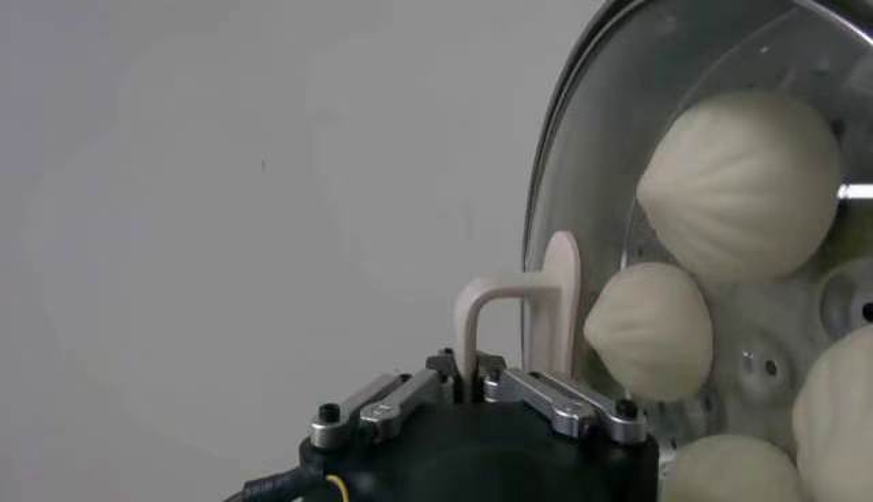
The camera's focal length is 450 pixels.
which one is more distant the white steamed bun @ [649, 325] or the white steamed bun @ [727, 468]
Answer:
white steamed bun @ [649, 325]
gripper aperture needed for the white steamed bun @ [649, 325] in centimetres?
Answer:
6.1
